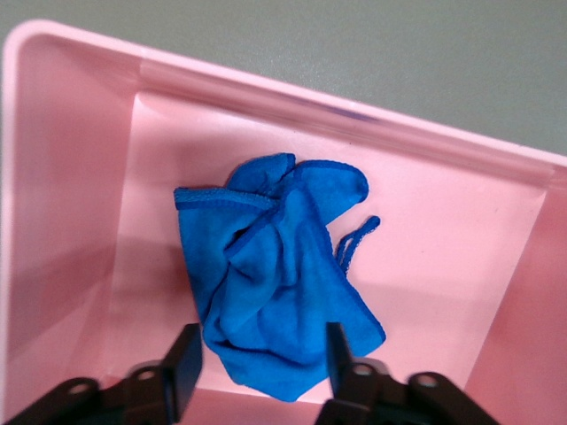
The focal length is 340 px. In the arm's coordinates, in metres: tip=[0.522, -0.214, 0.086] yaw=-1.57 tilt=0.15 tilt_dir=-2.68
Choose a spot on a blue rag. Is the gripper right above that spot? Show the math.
Blue rag: at (267, 274)
Spot straight below the gripper: (261, 287)
Error right in the picture ≈ 0.004 m
Error up in the picture ≈ 0.008 m
Picture right, in the arm's axes = (cos(yaw), sin(yaw)) = (cos(-1.57), sin(-1.57)) = (0.001, -1.000)
Picture up, in the arm's axes = (-sin(yaw), cos(yaw)) = (1.000, 0.001)
Move = error right × picture right + error up × picture up = 0.004 × (0.001, -1.000) + 0.008 × (1.000, 0.001) = (0.008, -0.004) m
Target = tip + move = (0.522, -0.214) + (0.008, -0.004) = (0.530, -0.218) m
Distance to move = √(0.008² + (-0.004)²) = 0.009 m
Lined up (within 0.02 m)? 0.009 < 0.02, so yes
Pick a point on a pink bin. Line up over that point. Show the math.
Pink bin: at (115, 123)
Spot straight below the gripper: (261, 287)
Error right in the picture ≈ -0.080 m
Error up in the picture ≈ 0.102 m
Picture right, in the arm's axes = (cos(yaw), sin(yaw)) = (cos(-1.57), sin(-1.57)) = (0.001, -1.000)
Picture up, in the arm's axes = (-sin(yaw), cos(yaw)) = (1.000, 0.001)
Move = error right × picture right + error up × picture up = -0.080 × (0.001, -1.000) + 0.102 × (1.000, 0.001) = (0.102, 0.080) m
Target = tip + move = (0.522, -0.214) + (0.102, 0.080) = (0.624, -0.134) m
Distance to move = √(0.102² + 0.080²) = 0.130 m
Already lined up (within 0.02 m)? 0.130 ≥ 0.02, so no
